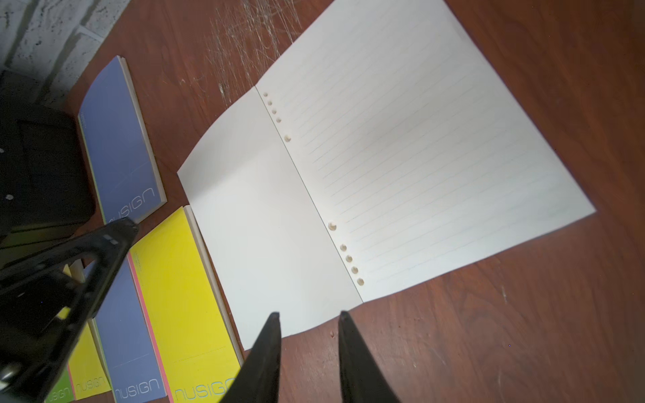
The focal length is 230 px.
How big is the page at 274,255 along its longest side?
Options: 34.0 cm | 22.1 cm
22.1 cm
So how far away from us is the yellow notebook at 191,339 in this picture?
Options: 41.5 cm | 63.0 cm | 27.4 cm
27.4 cm
